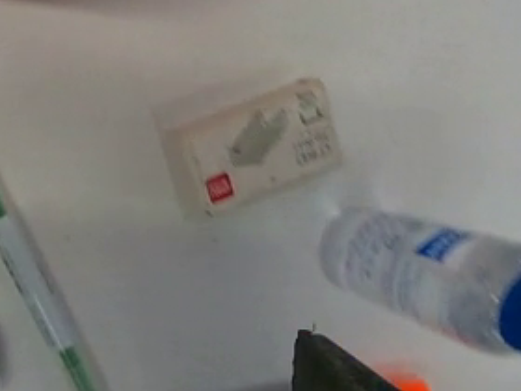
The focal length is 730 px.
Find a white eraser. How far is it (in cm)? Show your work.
Location: (231, 155)
Edge pixels: (173, 177), (331, 121)
Span in pixels = √((331 - 173)² + (177 - 121)²) = 168 px
Physical span ≈ 5.5 cm
Depth = focal length × physical span / span in pixels = 730 × 5.5 / 168 = 23.9 cm
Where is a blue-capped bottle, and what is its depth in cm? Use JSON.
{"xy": [484, 289], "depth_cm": 18.7}
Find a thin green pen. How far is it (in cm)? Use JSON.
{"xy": [8, 233], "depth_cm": 23.6}
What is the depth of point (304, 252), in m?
0.27
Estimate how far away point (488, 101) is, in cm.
27.4
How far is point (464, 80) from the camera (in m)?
0.27
